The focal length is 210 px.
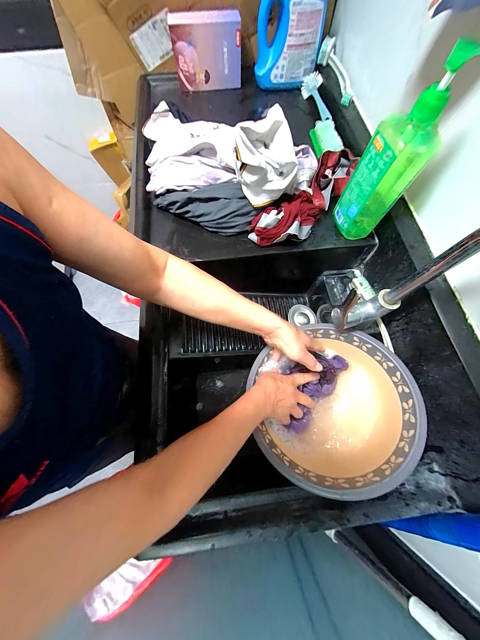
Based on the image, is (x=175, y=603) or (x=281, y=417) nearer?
(x=281, y=417)

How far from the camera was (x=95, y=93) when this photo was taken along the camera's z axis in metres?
0.70

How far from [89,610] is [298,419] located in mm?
624

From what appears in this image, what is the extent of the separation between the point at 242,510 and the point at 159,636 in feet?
1.51

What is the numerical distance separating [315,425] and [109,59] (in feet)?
3.76

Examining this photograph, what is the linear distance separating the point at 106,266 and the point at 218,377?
1.424 ft

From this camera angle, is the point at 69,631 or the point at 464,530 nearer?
the point at 464,530

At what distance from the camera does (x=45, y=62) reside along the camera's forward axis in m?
0.81

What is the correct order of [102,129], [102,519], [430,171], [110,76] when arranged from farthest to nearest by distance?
[102,129] → [110,76] → [430,171] → [102,519]

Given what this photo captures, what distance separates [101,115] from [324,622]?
1.78 m

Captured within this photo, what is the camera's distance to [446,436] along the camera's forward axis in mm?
355

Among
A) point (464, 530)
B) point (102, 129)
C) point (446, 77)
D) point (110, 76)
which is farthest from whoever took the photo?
point (102, 129)

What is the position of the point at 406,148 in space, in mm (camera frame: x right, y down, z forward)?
(257, -265, 322)

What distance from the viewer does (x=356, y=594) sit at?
43.9 centimetres

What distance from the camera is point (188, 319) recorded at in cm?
47.6

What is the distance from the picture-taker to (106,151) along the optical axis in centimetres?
104.3

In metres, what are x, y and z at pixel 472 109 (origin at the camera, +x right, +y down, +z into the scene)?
(0.357, -0.323, 0.320)

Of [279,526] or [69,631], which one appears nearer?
[279,526]

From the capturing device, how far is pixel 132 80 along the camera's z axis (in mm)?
642

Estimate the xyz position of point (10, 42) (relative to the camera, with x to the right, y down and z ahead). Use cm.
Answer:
(-86.1, -104.0, 78.1)

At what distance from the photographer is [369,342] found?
0.43 meters

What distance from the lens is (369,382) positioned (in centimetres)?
48.0

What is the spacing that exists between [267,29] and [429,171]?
602 mm
